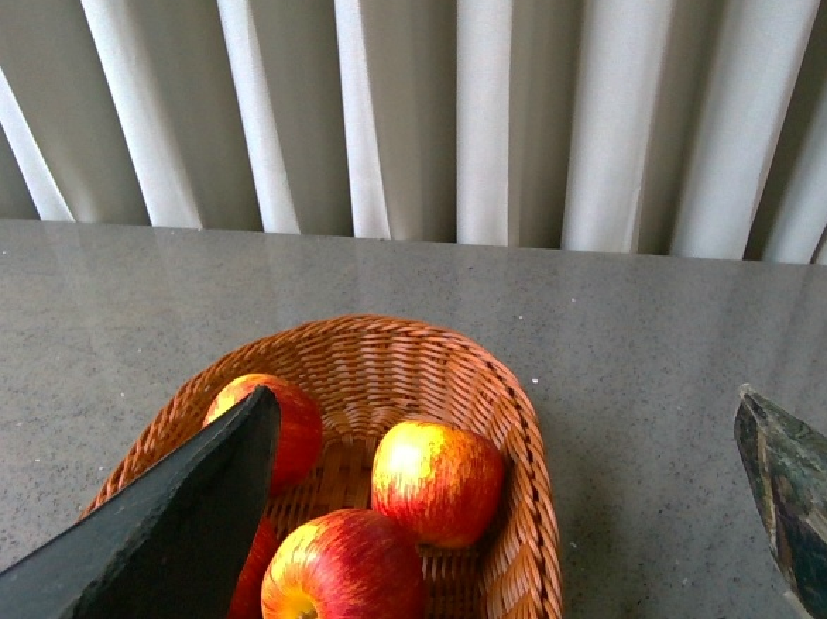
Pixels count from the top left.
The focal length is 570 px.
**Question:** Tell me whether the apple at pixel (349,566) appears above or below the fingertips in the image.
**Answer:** below

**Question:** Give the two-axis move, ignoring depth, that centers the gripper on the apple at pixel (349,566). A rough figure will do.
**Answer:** left by 5 cm and down by 15 cm

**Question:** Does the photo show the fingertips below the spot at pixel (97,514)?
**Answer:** no

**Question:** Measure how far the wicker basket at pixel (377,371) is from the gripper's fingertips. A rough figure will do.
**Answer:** 34 cm

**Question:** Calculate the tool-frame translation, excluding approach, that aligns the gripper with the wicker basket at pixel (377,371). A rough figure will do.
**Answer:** left by 6 cm and down by 20 cm

